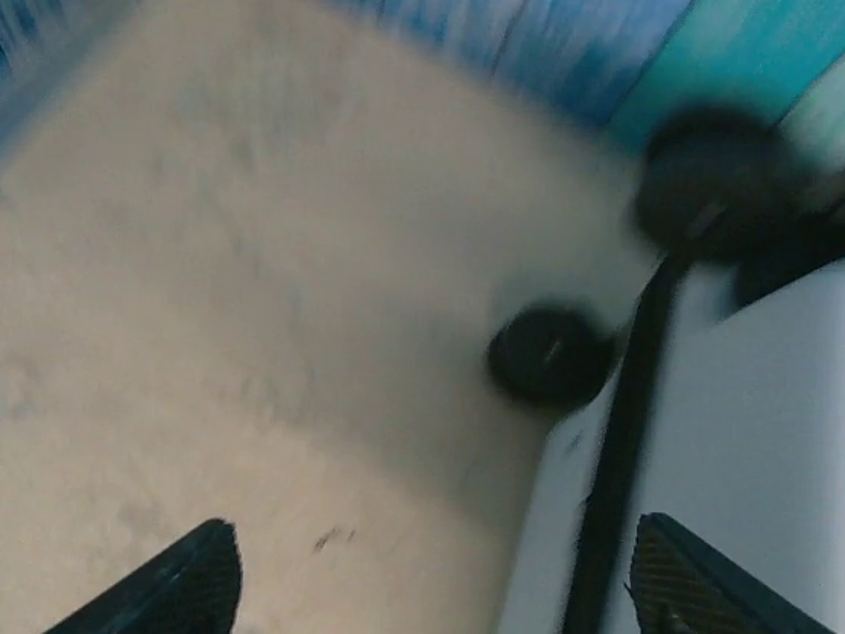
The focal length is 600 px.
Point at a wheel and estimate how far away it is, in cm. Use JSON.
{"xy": [549, 358], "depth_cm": 33.8}
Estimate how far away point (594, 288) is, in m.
0.398
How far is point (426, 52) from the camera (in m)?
0.431
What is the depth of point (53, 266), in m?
0.311
